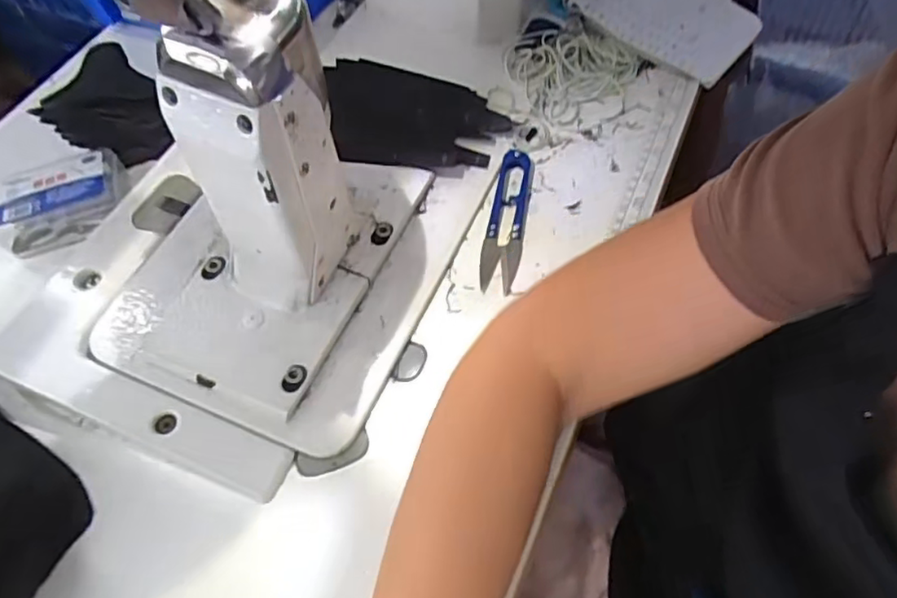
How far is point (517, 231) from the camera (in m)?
0.441
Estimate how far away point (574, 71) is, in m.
0.508
